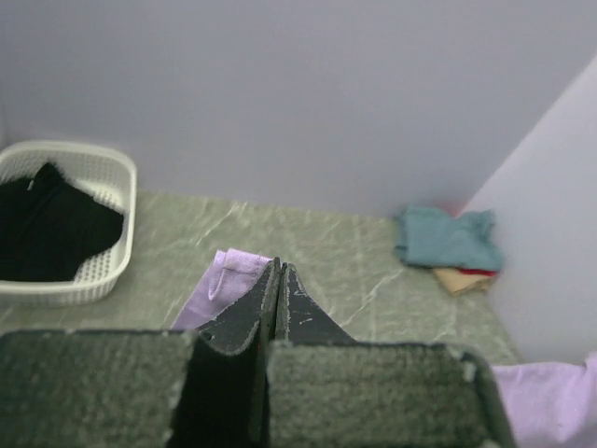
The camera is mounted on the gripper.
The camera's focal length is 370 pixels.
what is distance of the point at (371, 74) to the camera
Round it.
76 centimeters

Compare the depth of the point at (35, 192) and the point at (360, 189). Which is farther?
the point at (360, 189)

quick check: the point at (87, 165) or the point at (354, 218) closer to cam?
the point at (87, 165)

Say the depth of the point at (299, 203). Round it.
100 centimeters

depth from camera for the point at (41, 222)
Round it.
68 centimeters

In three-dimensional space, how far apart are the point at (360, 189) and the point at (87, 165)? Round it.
67 centimeters

